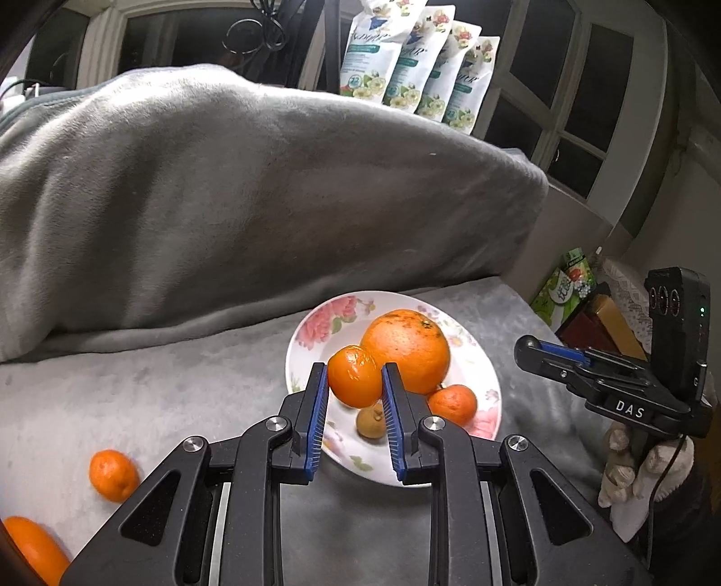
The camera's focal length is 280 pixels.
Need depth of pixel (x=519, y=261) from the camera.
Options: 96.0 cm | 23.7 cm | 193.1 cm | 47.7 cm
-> 47.7 cm
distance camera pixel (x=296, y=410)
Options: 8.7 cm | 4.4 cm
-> 8.7 cm
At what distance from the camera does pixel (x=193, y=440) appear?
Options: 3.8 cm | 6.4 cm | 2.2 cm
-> 6.4 cm
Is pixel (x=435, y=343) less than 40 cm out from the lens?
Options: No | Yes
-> Yes
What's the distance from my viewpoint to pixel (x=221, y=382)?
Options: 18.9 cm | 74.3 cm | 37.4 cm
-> 18.9 cm
